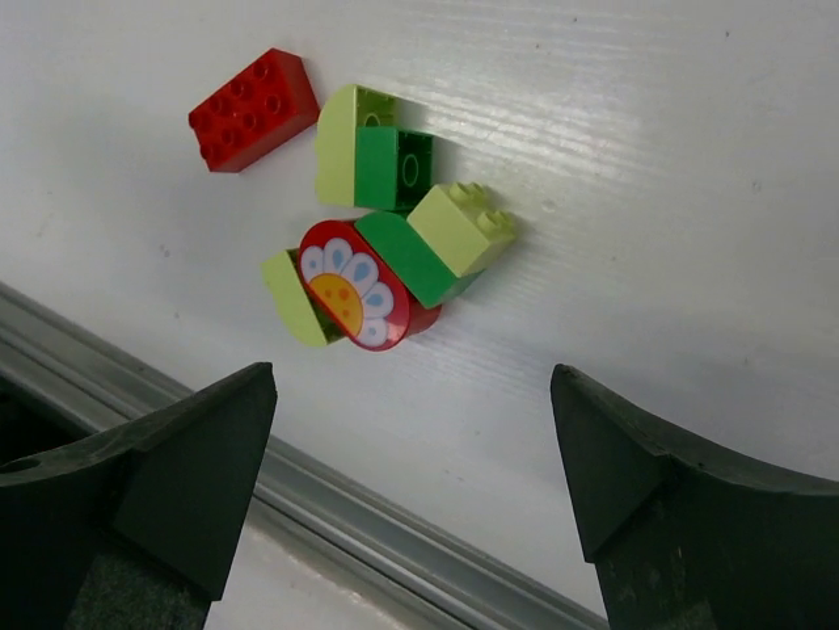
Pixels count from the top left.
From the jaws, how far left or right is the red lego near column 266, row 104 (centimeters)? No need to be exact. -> Left by 7 centimetres
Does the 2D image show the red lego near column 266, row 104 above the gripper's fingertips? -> Yes
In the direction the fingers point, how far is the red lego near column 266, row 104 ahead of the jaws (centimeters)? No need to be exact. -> 14 centimetres
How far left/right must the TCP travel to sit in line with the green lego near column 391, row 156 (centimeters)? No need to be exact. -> Left by 1 centimetre
